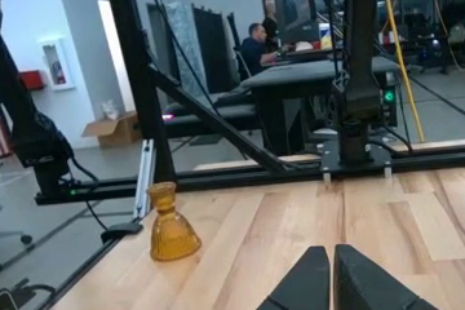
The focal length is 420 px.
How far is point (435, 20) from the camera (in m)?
4.89
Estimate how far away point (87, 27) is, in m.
5.14
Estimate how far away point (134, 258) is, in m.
0.56
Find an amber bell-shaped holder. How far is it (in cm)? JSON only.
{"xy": [175, 240], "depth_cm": 54.4}
